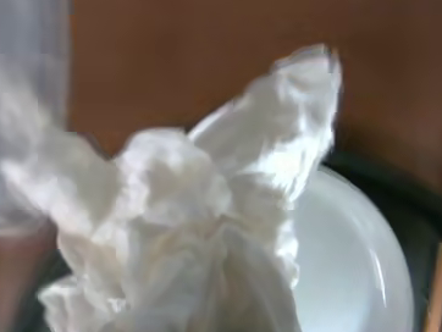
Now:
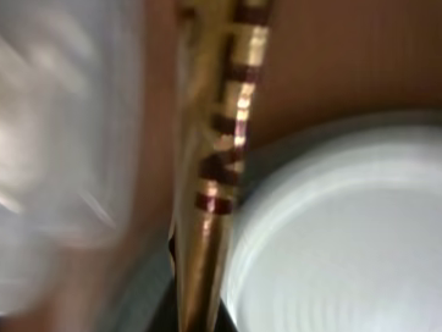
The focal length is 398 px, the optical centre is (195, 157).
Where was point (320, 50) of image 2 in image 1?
[212, 91]
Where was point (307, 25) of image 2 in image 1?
[202, 71]
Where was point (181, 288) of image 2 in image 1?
on the gripper
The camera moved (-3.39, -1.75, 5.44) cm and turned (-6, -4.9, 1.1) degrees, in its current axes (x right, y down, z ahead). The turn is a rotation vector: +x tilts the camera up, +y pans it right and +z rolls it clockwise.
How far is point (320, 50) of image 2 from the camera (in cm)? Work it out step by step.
In image 1: (212, 91)
Lens distortion: small
With the camera's turn undone = (212, 91) rotated by (6, 4.9, -1.1) degrees = (245, 46)
Shift in x = 245 - 320 = -75 px
Pixels from centre = 245 - 195 = 50 px
Depth = (focal length * move right - pixels from centre * move ahead) / shift = (398 * (-3.39) - 50 * 5.44) / (-75) = (-1349.22 - 272) / (-75) = -1621.22 / (-75) = 21.6 cm
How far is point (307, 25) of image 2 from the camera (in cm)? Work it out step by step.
In image 1: (202, 71)
Lens distortion: small
With the camera's turn undone = (202, 71) rotated by (6, 4.9, -1.1) degrees = (235, 25)
Shift in x = 235 - 307 = -72 px
Pixels from centre = 235 - 195 = 40 px
Depth = (focal length * move right - pixels from centre * move ahead) / shift = (398 * (-3.39) - 40 * 5.44) / (-72) = (-1349.22 - 217.6) / (-72) = -1566.82 / (-72) = 21.8 cm
